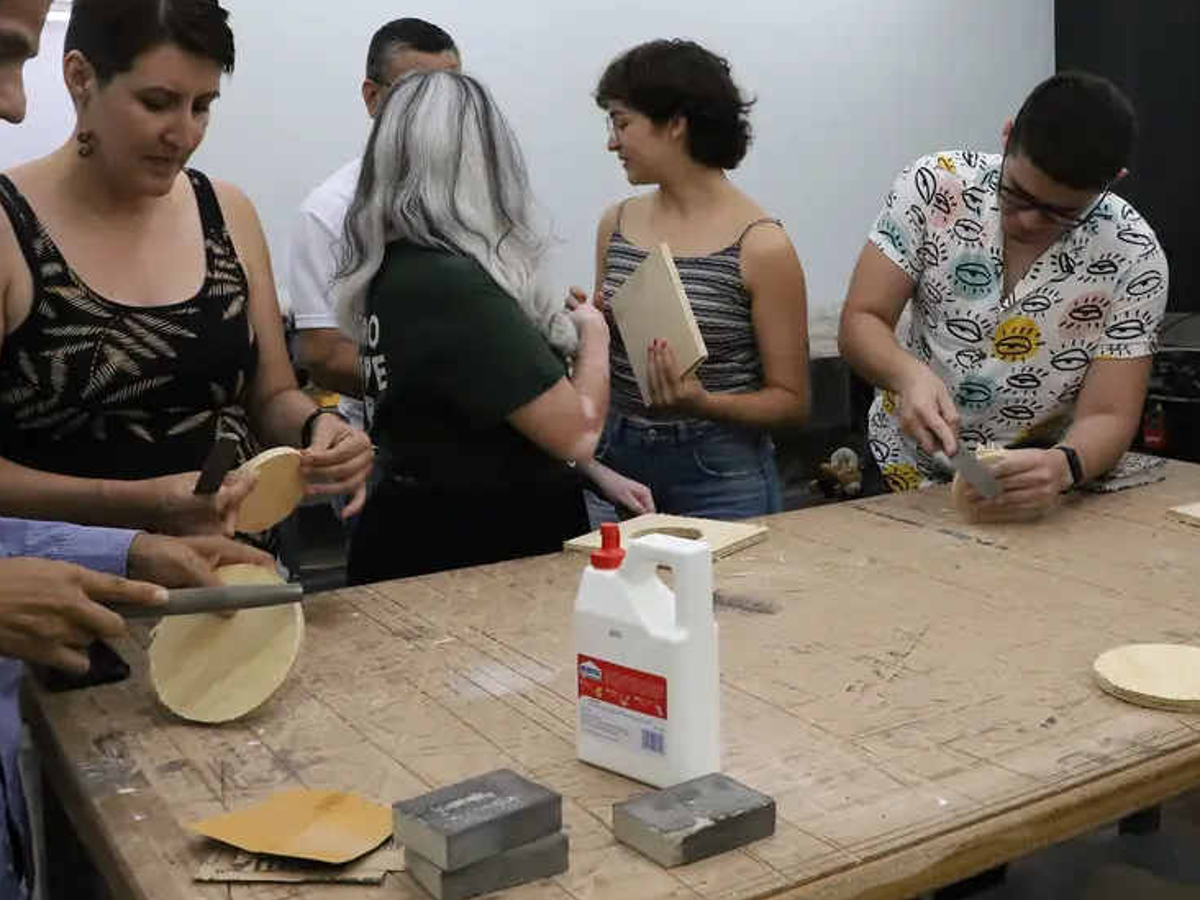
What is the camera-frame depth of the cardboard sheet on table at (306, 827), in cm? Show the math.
Edges: (202, 820), (382, 843)
Actual size parallel to the image plane ≈ 14.8 cm
Size in the image = √((382 − 202)² + (843 − 820)²) = 181 px
Focal length ≈ 1350 px
Depth = focal length × actual size ÷ size in the image = 1350 × 14.8 ÷ 181 = 110.4 cm
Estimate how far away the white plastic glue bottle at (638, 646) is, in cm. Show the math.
Edges: (644, 535), (649, 786)
Actual size parallel to the image plane ≈ 22.2 cm
Size in the image = √((649 − 644)² + (786 − 535)²) = 251 px
Depth = focal length × actual size ÷ size in the image = 1350 × 22.2 ÷ 251 = 119.4 cm
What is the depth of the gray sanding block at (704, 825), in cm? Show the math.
Edges: (619, 842), (773, 799)
Actual size parallel to the image plane ≈ 12.9 cm
Size in the image = √((773 − 619)² + (842 − 799)²) = 160 px
Depth = focal length × actual size ÷ size in the image = 1350 × 12.9 ÷ 160 = 108.8 cm
